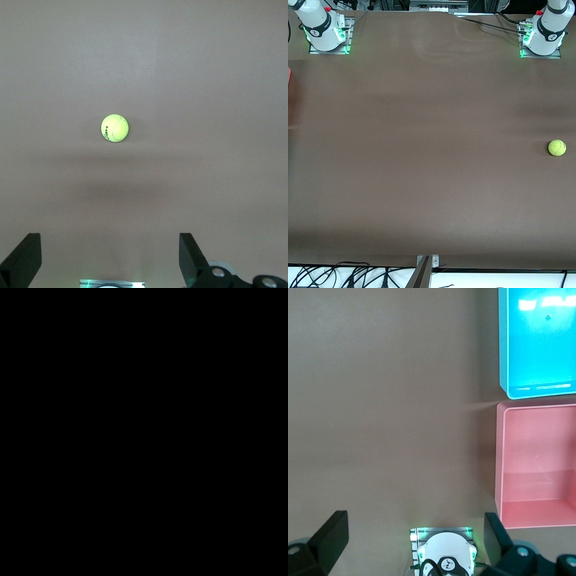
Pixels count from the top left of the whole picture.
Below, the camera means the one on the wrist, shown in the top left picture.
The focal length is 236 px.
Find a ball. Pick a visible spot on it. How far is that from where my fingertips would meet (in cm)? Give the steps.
Where the fingertips would meet: pixel (110, 236), depth ≈ 16.4 cm
Ball: pixel (115, 128), depth ≈ 54.4 cm
Ahead = object depth - fingertip depth = 54.4 - 16.4 = 38.0 cm
Right of the fingertips ≈ -1.4 cm
Down from the fingertips ≈ -10.7 cm
Distance = √(ahead² + right² + down²) = √(38.0² + (-1.4)² + (-10.7)²) = 39.5 cm
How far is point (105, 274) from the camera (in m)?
0.69
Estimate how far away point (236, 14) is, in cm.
54.4
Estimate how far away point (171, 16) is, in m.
0.55
